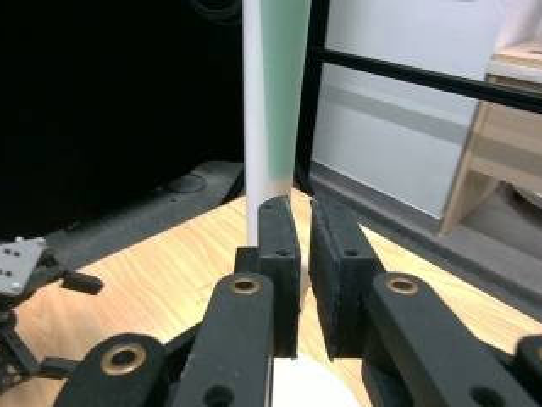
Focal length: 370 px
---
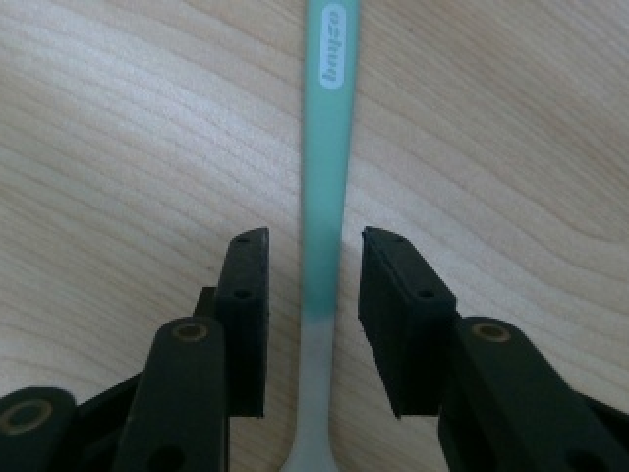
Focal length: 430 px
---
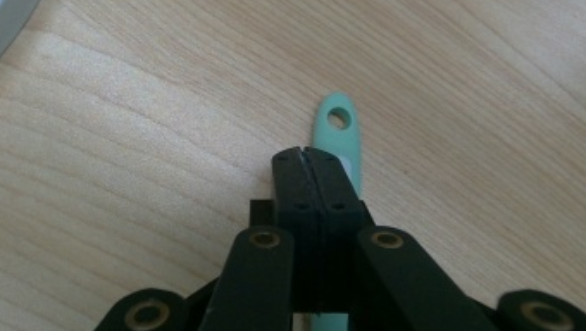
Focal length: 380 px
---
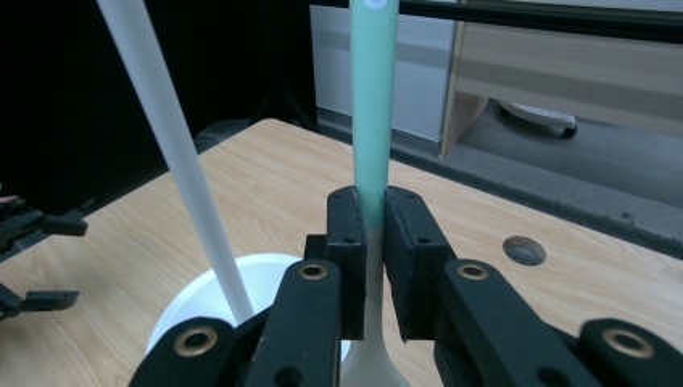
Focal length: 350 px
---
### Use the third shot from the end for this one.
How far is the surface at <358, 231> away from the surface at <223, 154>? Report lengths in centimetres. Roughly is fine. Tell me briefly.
Around 5 centimetres.

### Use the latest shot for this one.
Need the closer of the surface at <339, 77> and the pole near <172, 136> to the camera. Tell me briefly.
The pole near <172, 136>, by the look of it.

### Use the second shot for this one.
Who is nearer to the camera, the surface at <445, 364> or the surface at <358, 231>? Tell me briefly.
The surface at <445, 364>, by the look of it.

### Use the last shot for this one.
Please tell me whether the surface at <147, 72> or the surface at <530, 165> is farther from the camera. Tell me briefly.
The surface at <530, 165> is farther.

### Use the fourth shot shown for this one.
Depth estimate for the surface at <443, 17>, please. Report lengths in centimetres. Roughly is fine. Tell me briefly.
It's roughly 101 centimetres from the lens.

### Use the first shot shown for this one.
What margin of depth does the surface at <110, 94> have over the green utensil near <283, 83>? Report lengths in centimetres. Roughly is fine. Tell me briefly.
About 118 centimetres further away.

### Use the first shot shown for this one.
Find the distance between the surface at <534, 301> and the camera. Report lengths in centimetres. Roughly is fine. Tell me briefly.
That's 123 centimetres.

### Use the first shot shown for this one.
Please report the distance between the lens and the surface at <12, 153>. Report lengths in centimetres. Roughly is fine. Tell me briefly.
That's 118 centimetres.

